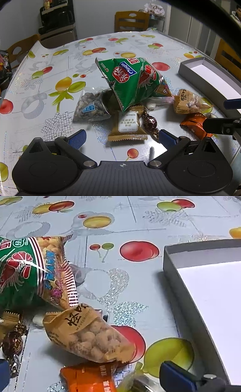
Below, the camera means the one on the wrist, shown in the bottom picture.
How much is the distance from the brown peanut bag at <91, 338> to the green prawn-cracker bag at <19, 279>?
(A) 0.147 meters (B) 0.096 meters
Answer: B
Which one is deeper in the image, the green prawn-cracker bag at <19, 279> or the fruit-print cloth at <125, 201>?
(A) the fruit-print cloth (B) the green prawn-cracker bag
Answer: A
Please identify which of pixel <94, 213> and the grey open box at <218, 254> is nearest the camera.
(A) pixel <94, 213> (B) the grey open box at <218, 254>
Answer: B
